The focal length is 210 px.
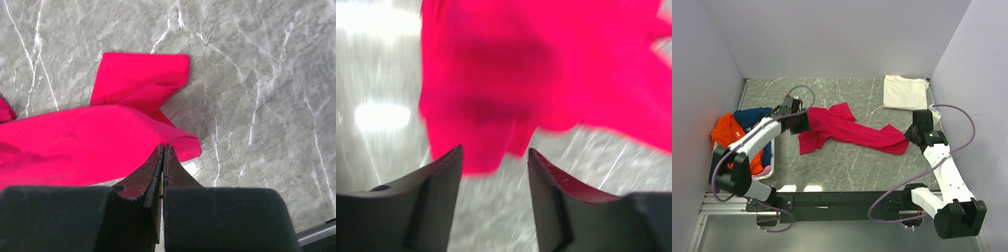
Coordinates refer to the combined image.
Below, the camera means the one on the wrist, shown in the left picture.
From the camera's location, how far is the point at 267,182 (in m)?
0.27

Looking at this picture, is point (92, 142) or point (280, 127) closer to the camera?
point (280, 127)

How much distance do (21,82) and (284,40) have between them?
1.255 ft

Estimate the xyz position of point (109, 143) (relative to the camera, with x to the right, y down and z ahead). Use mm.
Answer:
(-90, 27, 296)

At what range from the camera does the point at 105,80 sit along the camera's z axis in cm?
29.0

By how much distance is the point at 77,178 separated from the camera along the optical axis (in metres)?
0.32

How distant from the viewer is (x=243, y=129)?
0.27m

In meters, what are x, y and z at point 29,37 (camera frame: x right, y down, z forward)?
(-0.216, -0.133, 0.308)

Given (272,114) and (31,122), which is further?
(31,122)

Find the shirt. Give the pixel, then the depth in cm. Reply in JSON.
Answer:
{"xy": [79, 142], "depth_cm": 30.7}

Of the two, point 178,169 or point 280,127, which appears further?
point 280,127

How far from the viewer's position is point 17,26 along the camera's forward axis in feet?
1.01

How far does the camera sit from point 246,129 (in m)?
0.27

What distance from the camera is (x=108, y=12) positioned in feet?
0.92

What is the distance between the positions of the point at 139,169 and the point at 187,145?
14.8cm

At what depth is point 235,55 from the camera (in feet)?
0.84

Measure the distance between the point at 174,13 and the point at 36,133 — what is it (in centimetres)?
27.1

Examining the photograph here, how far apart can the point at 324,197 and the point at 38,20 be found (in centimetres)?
46.6
